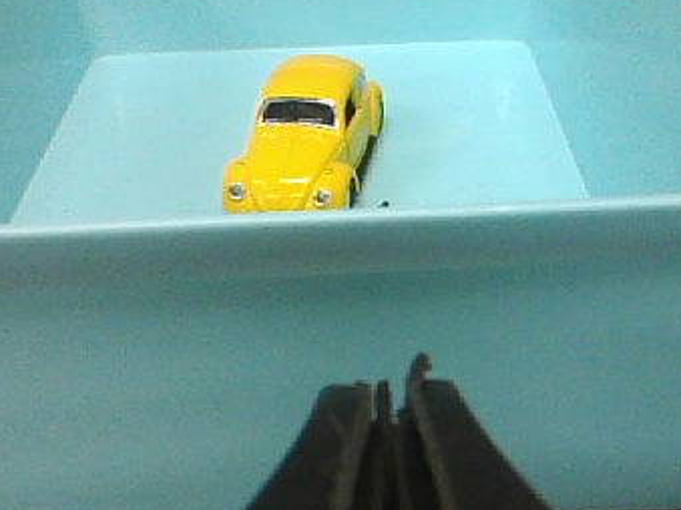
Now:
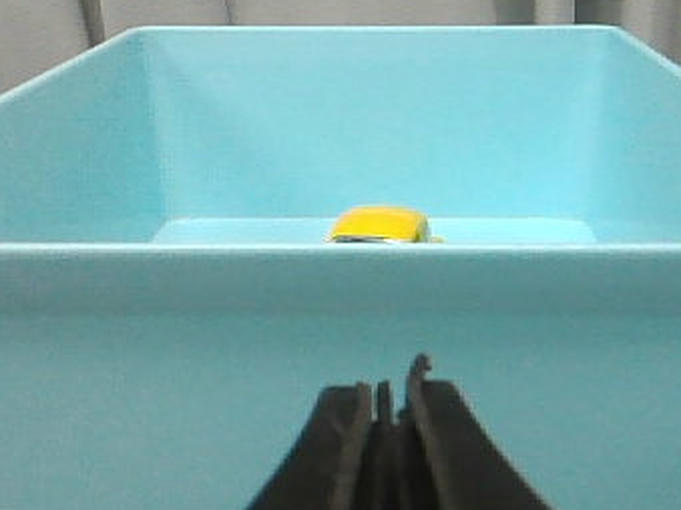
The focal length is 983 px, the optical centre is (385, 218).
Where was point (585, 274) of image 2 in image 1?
[503, 234]
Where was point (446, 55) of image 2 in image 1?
out of view
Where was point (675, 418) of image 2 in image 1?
[592, 348]
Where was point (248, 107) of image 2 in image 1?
out of view
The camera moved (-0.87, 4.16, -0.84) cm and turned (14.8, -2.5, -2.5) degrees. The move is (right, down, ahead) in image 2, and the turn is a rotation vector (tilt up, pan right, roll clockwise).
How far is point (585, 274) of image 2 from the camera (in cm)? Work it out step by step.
In image 1: (503, 234)
Lens distortion: small
Without the rotation = (503, 234) rotated by (-14.8, 2.5, 2.5) degrees = (546, 502)
Parallax in y = 502 − 274 = 228 px
Pixels from centre = 502 − 218 = 284 px
Depth = (focal length × move down − pixels from centre × move ahead) ÷ parallax = (983 × 4.16 − 284 × (-0.84)) ÷ 228 = (4089.28 − (-238.56)) ÷ 228 = 4327.84 ÷ 228 = 19.0 cm
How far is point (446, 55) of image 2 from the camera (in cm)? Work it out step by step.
In image 1: out of view, so can't triangulate
Depth by eye ≈ 48.4 cm
